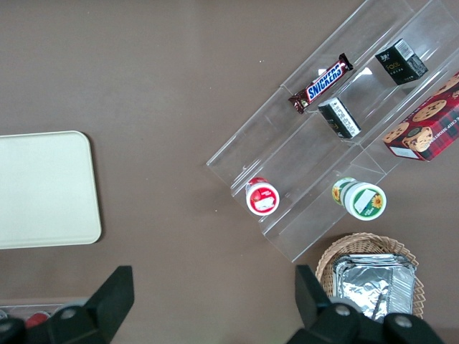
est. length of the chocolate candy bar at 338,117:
6.9 centimeters
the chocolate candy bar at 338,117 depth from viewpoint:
43.2 centimeters
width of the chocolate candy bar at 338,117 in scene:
3.8 centimeters
